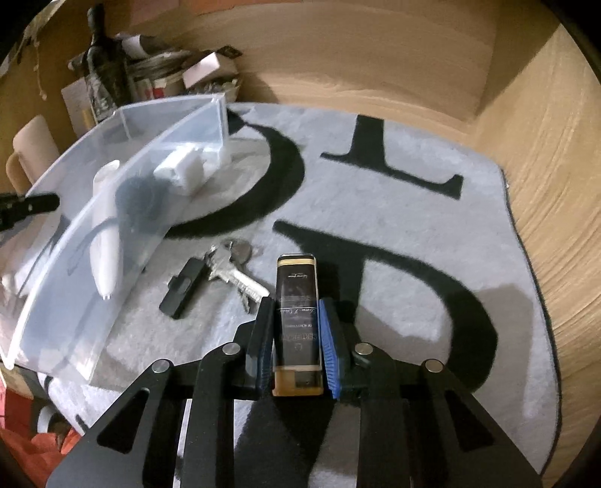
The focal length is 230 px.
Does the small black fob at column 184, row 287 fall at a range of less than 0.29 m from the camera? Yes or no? yes
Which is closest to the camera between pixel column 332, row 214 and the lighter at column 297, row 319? the lighter at column 297, row 319
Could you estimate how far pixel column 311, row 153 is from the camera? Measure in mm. 237 mm
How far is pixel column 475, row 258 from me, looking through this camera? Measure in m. 0.157 m
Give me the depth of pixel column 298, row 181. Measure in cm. 20.7 cm
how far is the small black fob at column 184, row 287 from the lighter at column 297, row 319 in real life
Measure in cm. 7.7 cm
